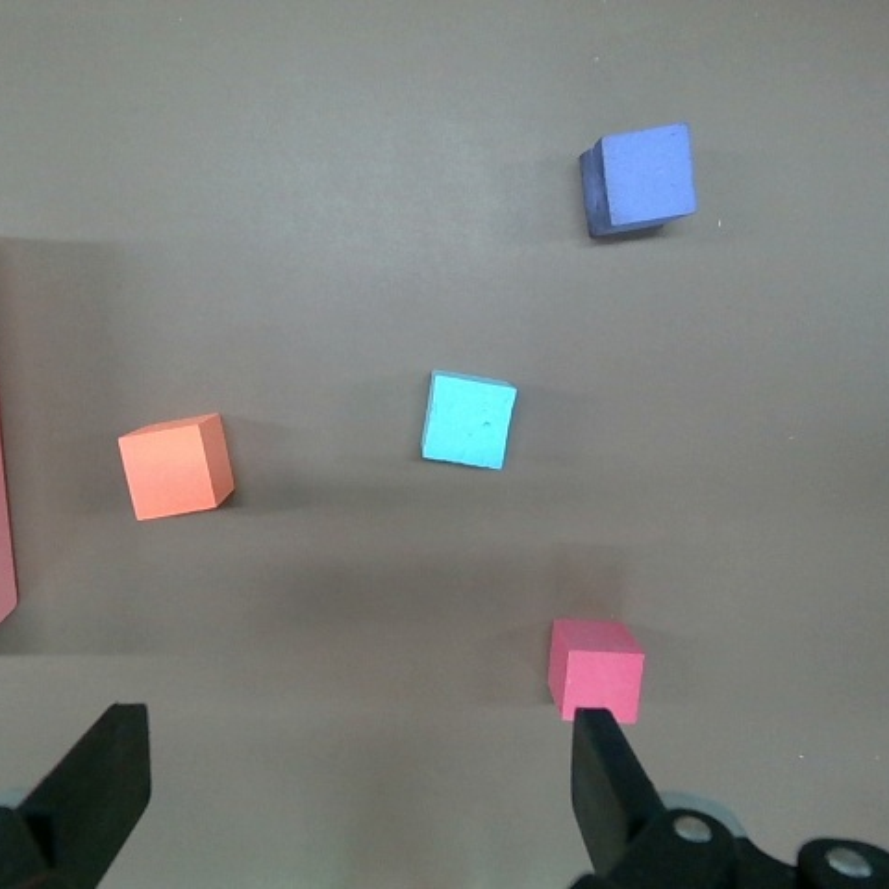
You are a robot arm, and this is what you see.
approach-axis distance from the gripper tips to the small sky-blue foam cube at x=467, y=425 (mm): 350
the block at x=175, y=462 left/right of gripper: left
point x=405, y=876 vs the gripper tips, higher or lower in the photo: lower
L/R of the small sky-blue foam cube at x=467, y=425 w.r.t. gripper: right
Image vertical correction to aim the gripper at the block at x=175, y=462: up
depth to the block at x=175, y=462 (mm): 509
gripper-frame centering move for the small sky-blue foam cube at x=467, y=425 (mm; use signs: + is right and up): [51, 51]
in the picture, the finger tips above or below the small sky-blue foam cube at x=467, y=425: below
